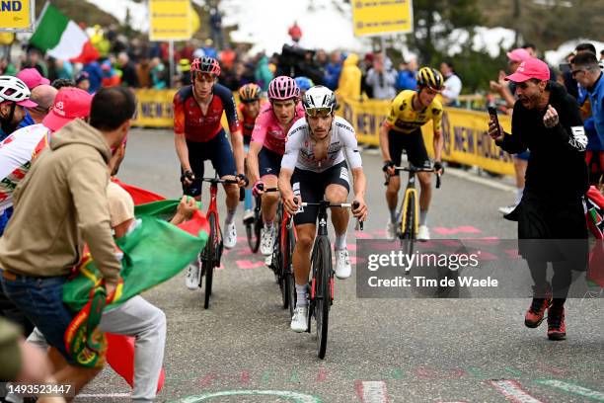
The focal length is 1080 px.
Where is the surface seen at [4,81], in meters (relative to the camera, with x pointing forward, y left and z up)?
(7.71, 2.12, 0.85)

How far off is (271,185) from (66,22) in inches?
485

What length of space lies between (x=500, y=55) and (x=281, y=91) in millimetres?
27082

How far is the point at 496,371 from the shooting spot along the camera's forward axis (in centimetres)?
730

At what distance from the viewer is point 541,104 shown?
7938 mm

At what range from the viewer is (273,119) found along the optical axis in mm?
9977

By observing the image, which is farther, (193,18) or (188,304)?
(193,18)

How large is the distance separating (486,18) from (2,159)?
35048 millimetres

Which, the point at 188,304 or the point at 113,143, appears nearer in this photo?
the point at 113,143

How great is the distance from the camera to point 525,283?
10469mm

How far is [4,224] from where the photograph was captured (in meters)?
7.03

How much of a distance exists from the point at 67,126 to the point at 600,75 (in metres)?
5.90

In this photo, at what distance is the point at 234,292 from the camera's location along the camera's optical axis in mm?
10352

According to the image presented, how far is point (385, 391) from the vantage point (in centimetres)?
686

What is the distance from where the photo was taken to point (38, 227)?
5.07 metres

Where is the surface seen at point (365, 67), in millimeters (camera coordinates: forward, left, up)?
(25469, -1498, 3148)

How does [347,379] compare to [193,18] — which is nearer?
[347,379]

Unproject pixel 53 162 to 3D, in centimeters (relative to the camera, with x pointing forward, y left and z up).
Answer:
(498, 114, 18)

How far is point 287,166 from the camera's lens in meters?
8.14

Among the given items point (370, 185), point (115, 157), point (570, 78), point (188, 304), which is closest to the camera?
point (115, 157)

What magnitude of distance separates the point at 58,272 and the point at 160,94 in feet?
82.9

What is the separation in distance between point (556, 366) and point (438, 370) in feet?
2.63

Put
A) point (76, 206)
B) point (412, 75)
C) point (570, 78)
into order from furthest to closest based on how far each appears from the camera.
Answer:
point (412, 75), point (570, 78), point (76, 206)
